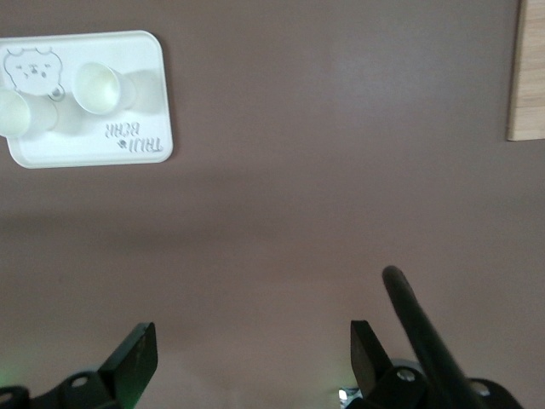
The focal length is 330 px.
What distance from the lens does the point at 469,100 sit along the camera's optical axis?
557 mm

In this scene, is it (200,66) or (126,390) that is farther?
(200,66)

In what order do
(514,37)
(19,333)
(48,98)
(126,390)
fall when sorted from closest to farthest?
1. (126,390)
2. (514,37)
3. (48,98)
4. (19,333)

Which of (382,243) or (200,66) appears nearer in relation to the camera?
(200,66)

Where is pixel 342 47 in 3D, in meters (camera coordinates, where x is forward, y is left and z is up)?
(0.548, -0.114, 0.265)

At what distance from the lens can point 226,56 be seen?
1.841 ft

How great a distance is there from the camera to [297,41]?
21.62 inches

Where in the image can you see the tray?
(51, 152)

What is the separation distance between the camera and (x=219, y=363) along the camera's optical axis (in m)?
0.716

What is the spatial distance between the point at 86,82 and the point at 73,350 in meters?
0.575

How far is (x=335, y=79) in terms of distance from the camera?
0.561 m

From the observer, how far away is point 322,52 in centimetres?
55.2

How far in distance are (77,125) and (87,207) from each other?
6.15 inches

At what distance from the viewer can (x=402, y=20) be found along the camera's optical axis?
1.748 feet

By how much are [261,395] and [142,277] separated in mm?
372

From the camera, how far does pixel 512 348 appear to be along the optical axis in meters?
0.669

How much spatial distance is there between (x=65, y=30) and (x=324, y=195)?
1.765ft

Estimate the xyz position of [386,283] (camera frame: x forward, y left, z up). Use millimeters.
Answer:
(173, -59, -41)
